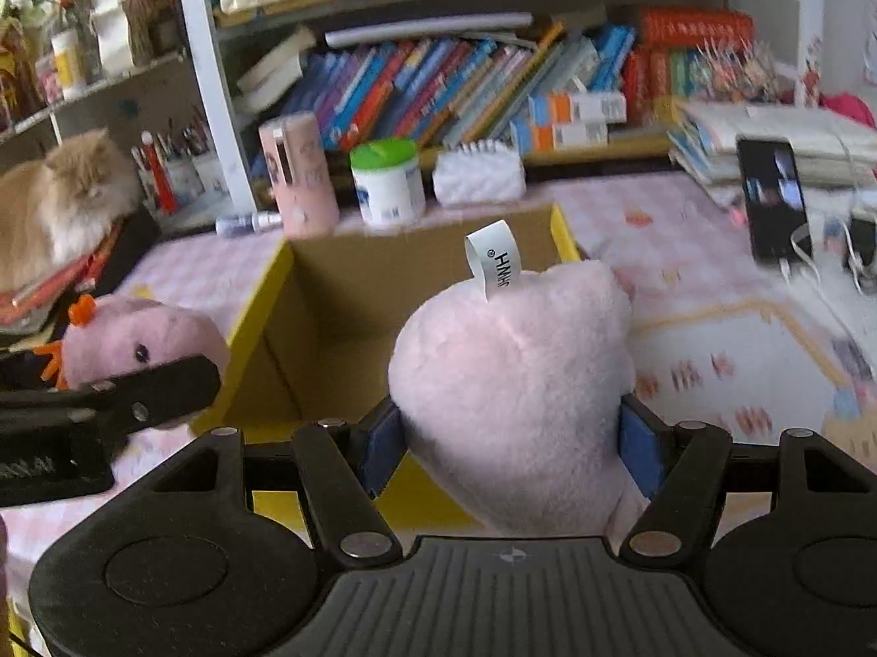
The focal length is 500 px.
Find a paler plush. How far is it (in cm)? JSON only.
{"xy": [514, 407], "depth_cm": 11.0}
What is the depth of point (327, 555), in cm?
5.5
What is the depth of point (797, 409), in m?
0.342
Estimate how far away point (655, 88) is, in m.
0.791
